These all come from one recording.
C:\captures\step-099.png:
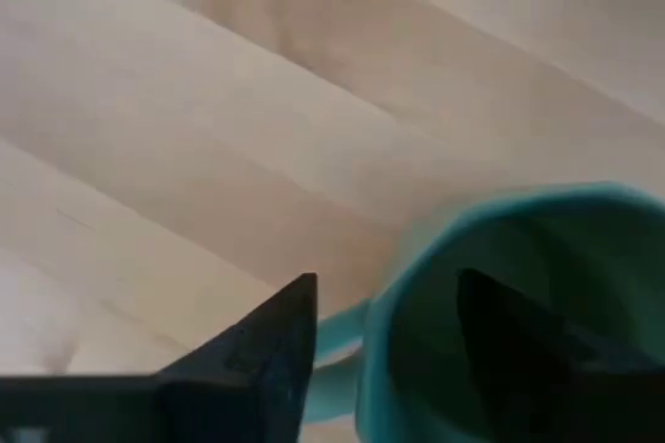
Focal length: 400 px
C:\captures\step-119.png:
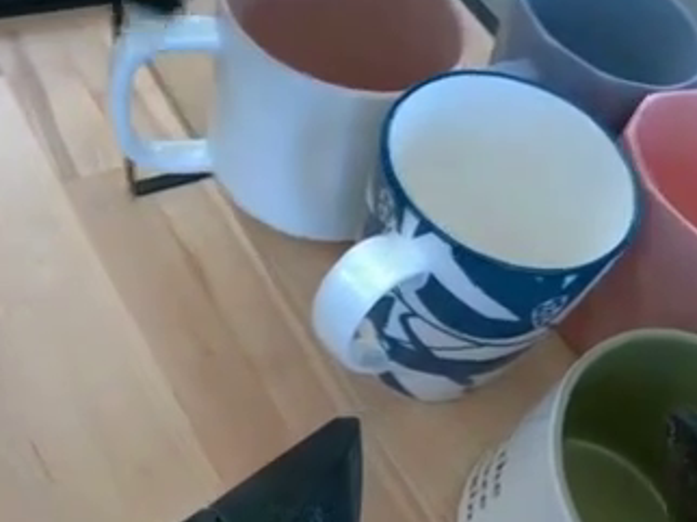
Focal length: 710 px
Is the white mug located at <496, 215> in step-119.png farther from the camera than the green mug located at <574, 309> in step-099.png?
Yes.
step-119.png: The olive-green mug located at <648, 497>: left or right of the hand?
right
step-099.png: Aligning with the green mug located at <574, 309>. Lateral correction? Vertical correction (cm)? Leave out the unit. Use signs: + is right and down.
(7.7, 3.2)
